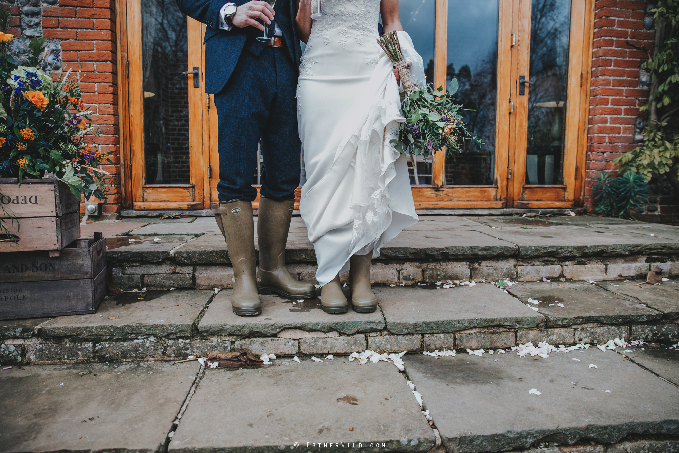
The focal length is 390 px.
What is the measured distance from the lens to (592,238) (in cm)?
256

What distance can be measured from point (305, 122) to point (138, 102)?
7.93ft

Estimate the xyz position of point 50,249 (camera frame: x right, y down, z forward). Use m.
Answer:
(-1.23, 0.10, 1.67)

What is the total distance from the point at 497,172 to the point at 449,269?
6.21 feet

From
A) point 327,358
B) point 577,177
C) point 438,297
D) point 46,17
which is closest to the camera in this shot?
point 327,358

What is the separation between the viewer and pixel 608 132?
3.65 meters

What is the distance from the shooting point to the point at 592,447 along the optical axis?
123cm

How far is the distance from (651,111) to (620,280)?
218 cm

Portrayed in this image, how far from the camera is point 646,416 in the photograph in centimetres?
128

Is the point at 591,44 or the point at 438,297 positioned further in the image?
the point at 591,44

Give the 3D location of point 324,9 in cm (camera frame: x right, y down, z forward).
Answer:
(-7, -95, 171)

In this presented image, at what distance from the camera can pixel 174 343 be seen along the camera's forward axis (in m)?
1.65

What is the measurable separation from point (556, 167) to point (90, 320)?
3.96m

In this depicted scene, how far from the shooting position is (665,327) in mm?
1888

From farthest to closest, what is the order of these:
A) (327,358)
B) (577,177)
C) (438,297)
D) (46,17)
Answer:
(577,177) > (46,17) > (438,297) > (327,358)

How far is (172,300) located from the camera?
1953 mm

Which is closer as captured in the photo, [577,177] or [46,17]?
[46,17]

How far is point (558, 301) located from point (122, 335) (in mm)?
2076

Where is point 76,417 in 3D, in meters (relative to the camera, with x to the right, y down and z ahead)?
(-0.84, 0.61, 1.25)

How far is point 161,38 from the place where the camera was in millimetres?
3504

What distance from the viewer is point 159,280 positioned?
212 centimetres

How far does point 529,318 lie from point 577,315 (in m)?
0.26
